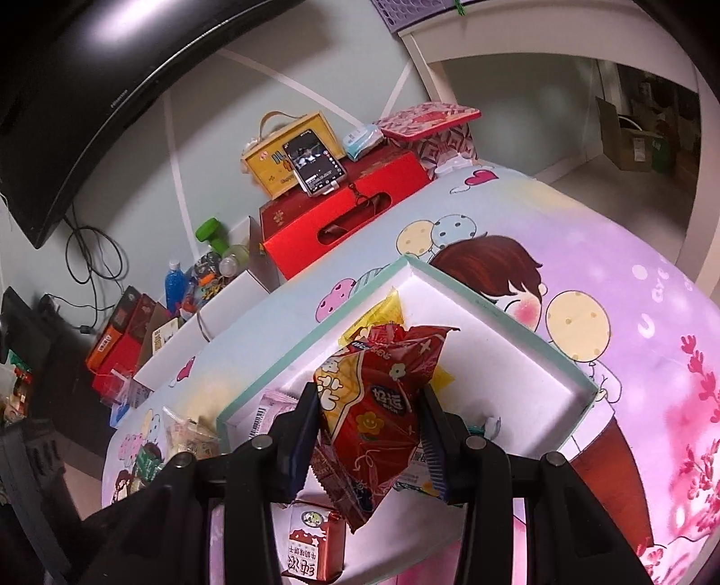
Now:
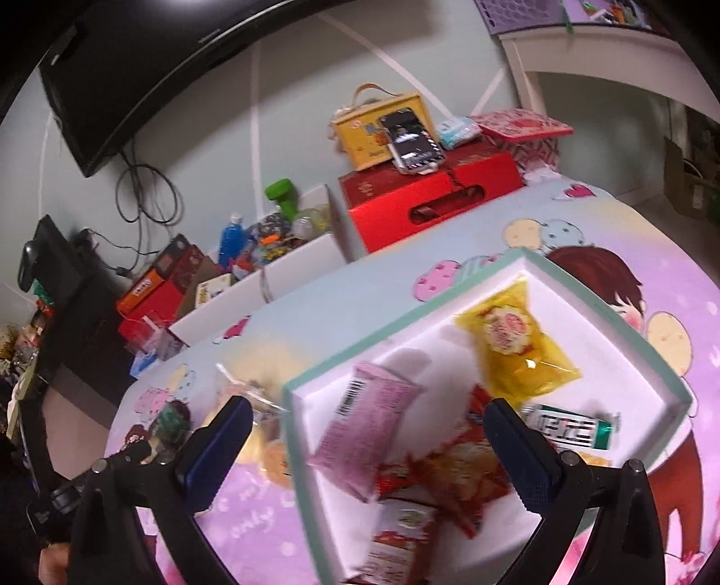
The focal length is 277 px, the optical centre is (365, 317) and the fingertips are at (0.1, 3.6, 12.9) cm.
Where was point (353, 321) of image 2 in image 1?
[272, 351]
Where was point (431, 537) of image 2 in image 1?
[329, 534]
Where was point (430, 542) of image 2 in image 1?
[329, 538]
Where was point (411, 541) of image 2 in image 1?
[314, 538]
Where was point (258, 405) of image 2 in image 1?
[199, 438]
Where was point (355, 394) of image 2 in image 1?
[259, 419]
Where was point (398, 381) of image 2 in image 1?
[294, 403]
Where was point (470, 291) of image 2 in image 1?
[358, 307]
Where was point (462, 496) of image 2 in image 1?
[355, 497]
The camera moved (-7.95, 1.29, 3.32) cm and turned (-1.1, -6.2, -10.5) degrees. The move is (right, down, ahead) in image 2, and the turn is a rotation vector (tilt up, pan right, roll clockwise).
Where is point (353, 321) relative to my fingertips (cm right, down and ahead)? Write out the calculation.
Same point in image 1: (272, 351)
Lens distortion: too large to triangulate
Estimated depth: about 33.2 cm
Right of the camera = (x - centre x) * depth / focal length = (353 - 365) * 33.2 / 277 = -1.4 cm
Down from the camera = (y - centre y) * depth / focal length = (321 - 317) * 33.2 / 277 = 0.5 cm
Offset = (right, down, depth) - fingertips = (-1.4, 0.5, 33.2) - (0.1, 3.6, 12.9) = (-1.5, -3.1, 20.3) cm
Is that point where the fingertips would close? no
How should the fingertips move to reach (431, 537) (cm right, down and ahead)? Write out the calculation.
Same point in image 1: (329, 534)
Lens distortion: too large to triangulate
Estimated depth: about 12.9 cm
Right of the camera: about 4.1 cm
Down from the camera: about 13.8 cm
Offset = (right, down, depth) - fingertips = (4.1, 13.8, 12.9) - (0.1, 3.6, 12.9) = (4.0, 10.2, 0.0) cm
Is that point where the fingertips would close? no
